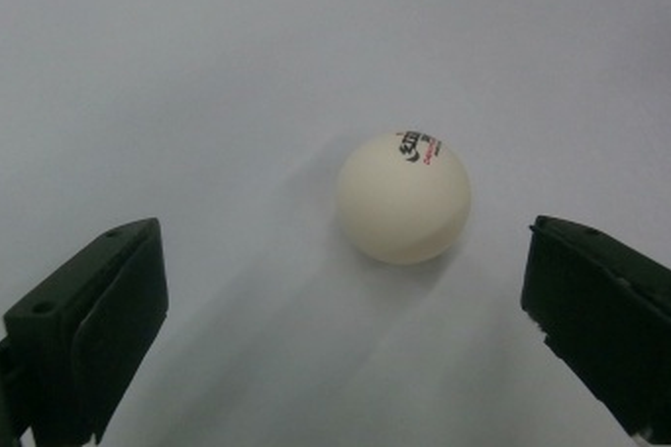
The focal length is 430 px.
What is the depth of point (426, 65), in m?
0.186
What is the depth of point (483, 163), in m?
0.163
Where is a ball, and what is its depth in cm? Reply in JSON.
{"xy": [403, 198], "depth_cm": 11.1}
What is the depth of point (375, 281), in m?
0.135
